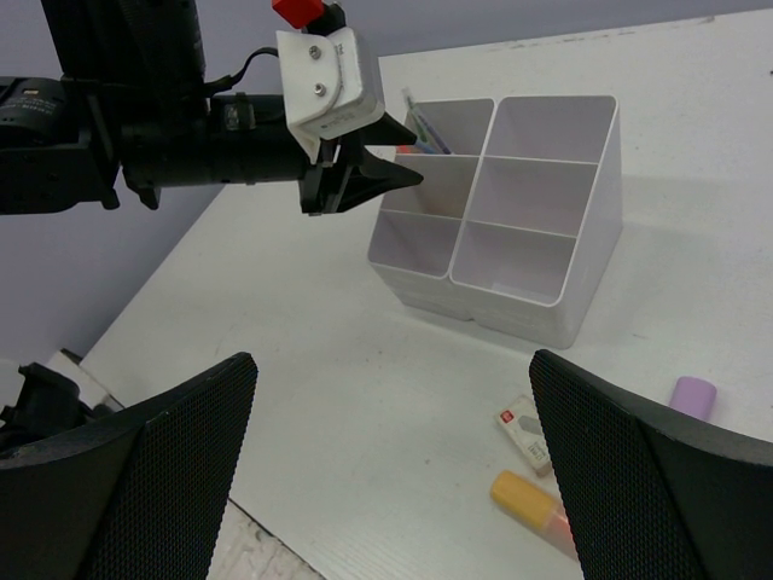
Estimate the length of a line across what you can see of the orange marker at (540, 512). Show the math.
Real span ≈ 2.6 cm
Edge pixels: (529, 528), (553, 495)
Span in the image = √((553 - 529)² + (528 - 495)²) = 41 px
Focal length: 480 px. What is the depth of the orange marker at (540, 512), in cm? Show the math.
Distance from the camera = focal length × real span / span in the image = 480 × 2.6 / 41 = 30.4 cm
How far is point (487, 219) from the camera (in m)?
0.406
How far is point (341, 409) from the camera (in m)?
0.451
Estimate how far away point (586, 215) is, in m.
0.331
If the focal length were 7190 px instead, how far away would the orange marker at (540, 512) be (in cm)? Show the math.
Distance from the camera = focal length × real span / span in the image = 7190 × 2.6 / 41 = 456.0 cm
